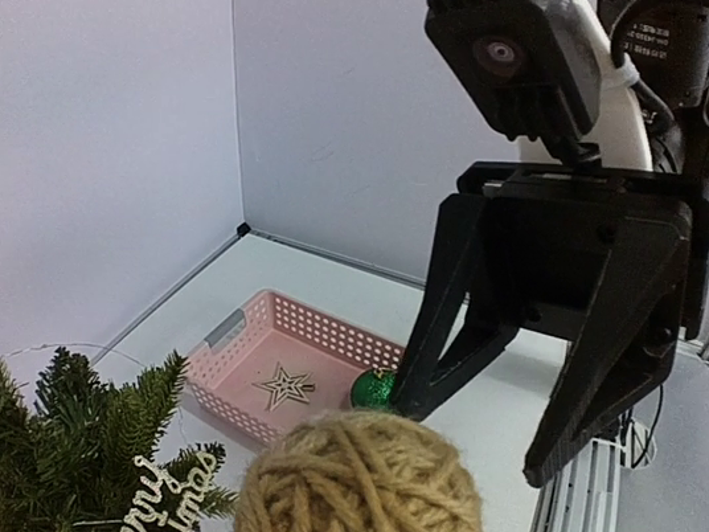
Prompt: Please compare point (455, 205) and the pink basket at (234, 347) and say which is nearer to the camera.
Response: point (455, 205)

Prompt: In terms of distance to the camera, which is greater: point (512, 430) or the ball at (359, 507)?
Response: point (512, 430)

Prompt: how far is it the pink basket at (234, 347) to the wooden star at (285, 388)
Response: 10.0 cm

Prompt: What's the range from the camera to the green glitter bauble at (373, 388)?
Response: 57.5 cm

Prompt: how far past point (143, 479) is the wooden star at (285, 388), depth-wise
Response: 45.3 cm

Prompt: Of point (274, 340) and point (516, 204), which one is farther from the camera?
Response: point (274, 340)

